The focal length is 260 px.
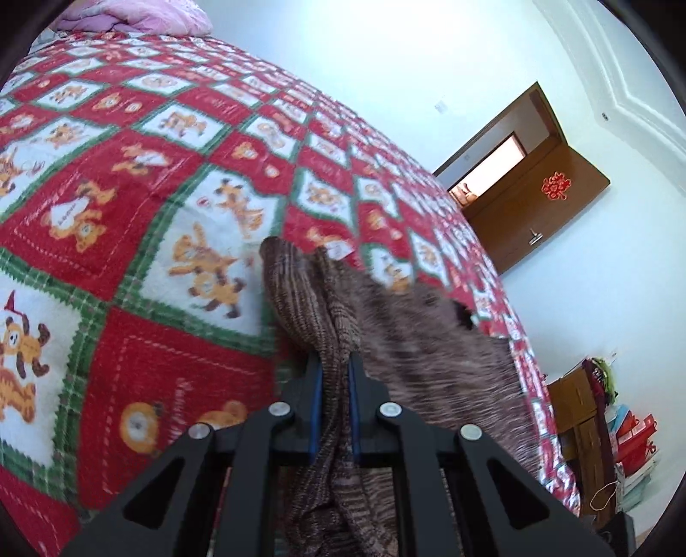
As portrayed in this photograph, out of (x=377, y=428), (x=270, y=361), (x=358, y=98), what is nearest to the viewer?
(x=377, y=428)

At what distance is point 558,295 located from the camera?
5.213 ft

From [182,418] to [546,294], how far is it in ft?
8.04

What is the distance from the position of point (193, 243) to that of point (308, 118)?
46.9 centimetres

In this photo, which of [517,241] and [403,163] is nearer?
[403,163]

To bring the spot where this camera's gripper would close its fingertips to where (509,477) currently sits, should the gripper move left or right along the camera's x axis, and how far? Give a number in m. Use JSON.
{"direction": "right", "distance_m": 0.046}

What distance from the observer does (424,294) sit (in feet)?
0.83

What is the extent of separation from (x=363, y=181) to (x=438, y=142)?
79.29 inches

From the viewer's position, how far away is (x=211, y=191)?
0.579 ft

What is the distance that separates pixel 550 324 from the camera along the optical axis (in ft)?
5.22

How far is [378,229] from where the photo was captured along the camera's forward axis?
33.0cm

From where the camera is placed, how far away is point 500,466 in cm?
4.8

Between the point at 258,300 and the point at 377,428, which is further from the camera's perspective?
the point at 258,300

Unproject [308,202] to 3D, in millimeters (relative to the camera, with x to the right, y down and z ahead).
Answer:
(-28, -94, 263)

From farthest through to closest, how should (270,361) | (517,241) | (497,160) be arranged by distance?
(497,160), (517,241), (270,361)

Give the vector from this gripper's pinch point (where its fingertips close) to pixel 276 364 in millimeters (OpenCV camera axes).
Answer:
(-32, 5, 9)

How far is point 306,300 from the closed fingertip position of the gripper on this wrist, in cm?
3.4

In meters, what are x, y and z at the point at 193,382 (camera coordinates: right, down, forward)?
(-0.065, 0.041, 0.103)

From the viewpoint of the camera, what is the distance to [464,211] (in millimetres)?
2641

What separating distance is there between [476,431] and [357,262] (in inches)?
8.07

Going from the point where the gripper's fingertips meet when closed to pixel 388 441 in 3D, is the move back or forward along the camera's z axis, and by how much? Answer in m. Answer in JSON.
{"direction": "back", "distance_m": 0.064}

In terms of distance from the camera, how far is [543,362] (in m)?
1.55

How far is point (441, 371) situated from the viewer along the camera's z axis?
0.642 feet

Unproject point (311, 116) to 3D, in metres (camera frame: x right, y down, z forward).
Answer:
(-0.052, -0.388, 0.485)

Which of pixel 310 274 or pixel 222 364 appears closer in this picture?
pixel 222 364

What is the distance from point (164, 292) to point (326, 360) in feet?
0.29

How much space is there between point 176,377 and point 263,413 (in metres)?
0.06
